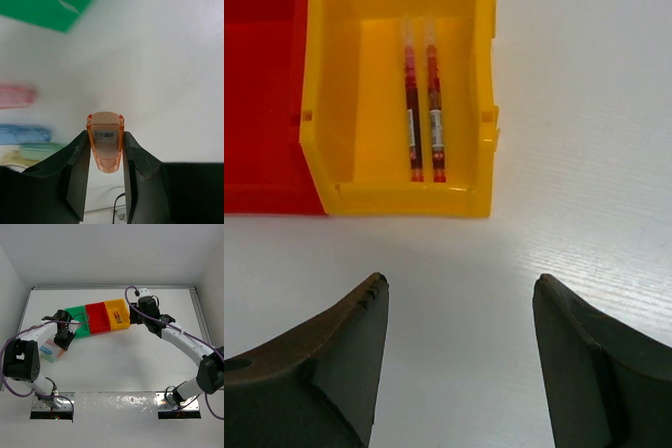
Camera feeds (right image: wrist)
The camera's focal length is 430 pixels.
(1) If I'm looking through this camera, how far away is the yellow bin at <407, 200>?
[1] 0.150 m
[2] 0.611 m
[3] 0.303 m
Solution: 3
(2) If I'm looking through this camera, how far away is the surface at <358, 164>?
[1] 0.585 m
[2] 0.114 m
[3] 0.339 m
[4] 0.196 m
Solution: 3
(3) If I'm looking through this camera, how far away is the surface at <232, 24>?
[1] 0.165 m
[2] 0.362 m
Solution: 2
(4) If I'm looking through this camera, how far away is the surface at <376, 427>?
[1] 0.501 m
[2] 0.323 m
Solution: 2
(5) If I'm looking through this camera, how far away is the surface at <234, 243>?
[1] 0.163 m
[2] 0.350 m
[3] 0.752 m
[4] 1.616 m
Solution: 2
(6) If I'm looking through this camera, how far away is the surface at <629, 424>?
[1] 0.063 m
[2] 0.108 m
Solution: 1
